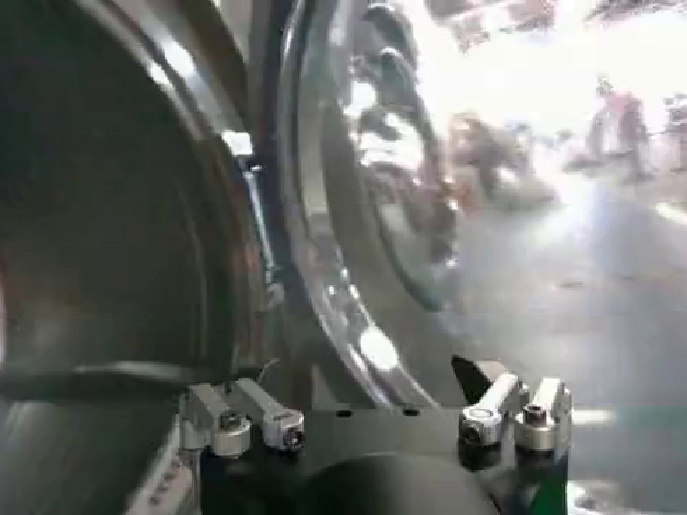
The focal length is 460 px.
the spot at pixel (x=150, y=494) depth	36.0cm
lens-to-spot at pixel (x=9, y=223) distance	74.1cm
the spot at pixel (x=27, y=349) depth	77.1cm
